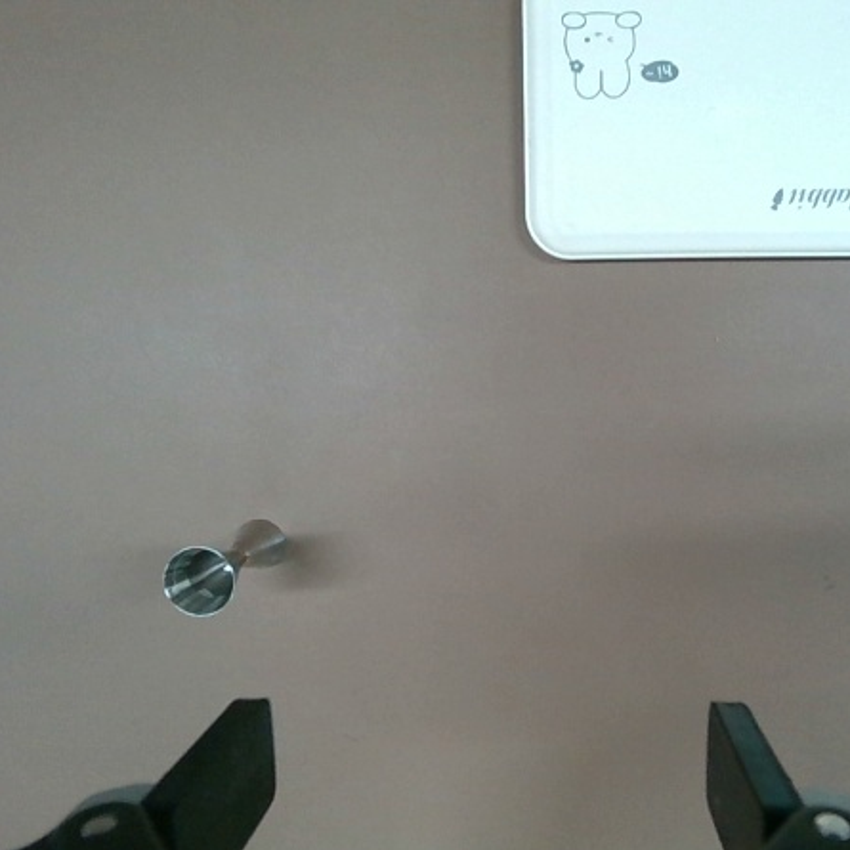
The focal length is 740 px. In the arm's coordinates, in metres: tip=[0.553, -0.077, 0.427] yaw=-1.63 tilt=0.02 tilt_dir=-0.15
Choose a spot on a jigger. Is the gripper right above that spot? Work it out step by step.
Jigger: at (209, 575)
Spot straight below the gripper: (524, 505)
Gap right in the image ~ -0.212 m
Gap up in the image ~ -0.030 m
Image right, in the arm's axes = (cos(yaw), sin(yaw)) = (cos(-1.63), sin(-1.63)) = (-0.059, -0.998)
Image up, in the arm's axes = (-sin(yaw), cos(yaw)) = (0.998, -0.059)
Move = gap right * image right + gap up * image up = -0.212 * (-0.059, -0.998) + (-0.030) * (0.998, -0.059) = (-0.017, 0.213) m
Goal = tip + move = (0.553, -0.077) + (-0.017, 0.213) = (0.536, 0.136) m
Length of the move = sqrt((-0.017)**2 + 0.213**2) = 0.214 m
Lined up (within 0.02 m)? 0.214 >= 0.02, so no
